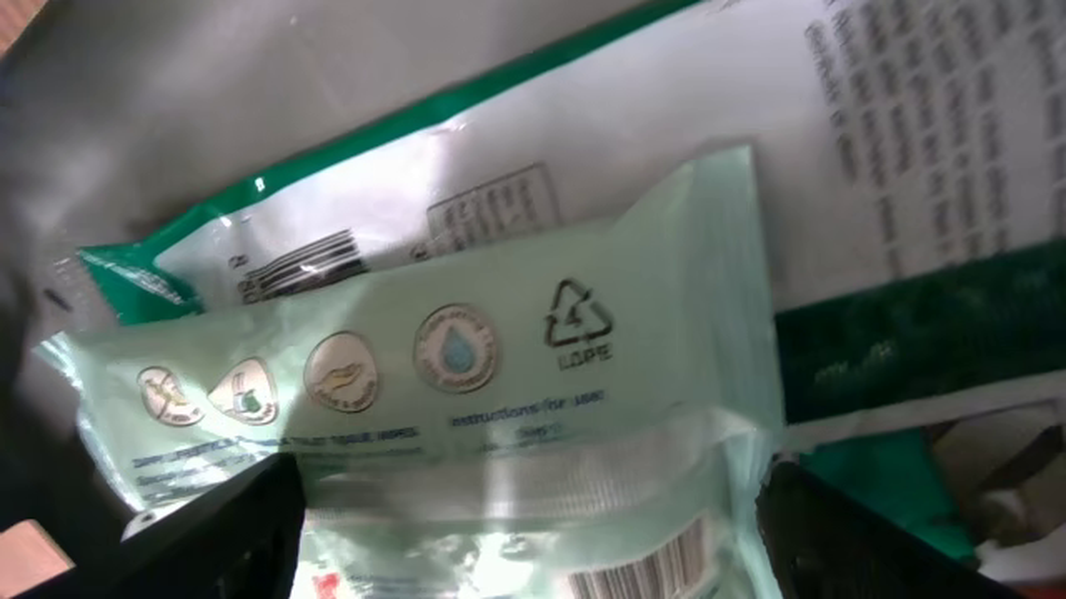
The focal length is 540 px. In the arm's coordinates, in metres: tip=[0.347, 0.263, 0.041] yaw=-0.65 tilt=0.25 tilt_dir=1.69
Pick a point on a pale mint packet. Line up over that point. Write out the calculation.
Pale mint packet: pixel (517, 391)
Where the gripper would land: (531, 491)
Offset right in the picture ~ -0.001 m
Offset up in the picture ~ 0.026 m
Picture right, in the arm's axes = (cos(yaw), sin(yaw)) = (cos(-0.65), sin(-0.65)) = (0.796, -0.605)
Picture up, in the arm's axes = (-sin(yaw), cos(yaw)) = (0.605, 0.796)
Move = offset right * picture right + offset up * picture up = -0.001 * (0.796, -0.605) + 0.026 * (0.605, 0.796) = (0.015, 0.021) m
Goal = tip + move = (0.347, 0.263) + (0.015, 0.021) = (0.362, 0.284) m
Distance to move = sqrt(0.015**2 + 0.021**2) = 0.026 m
Lined up before the move (within 0.02 m)? 0.026 >= 0.02, so no
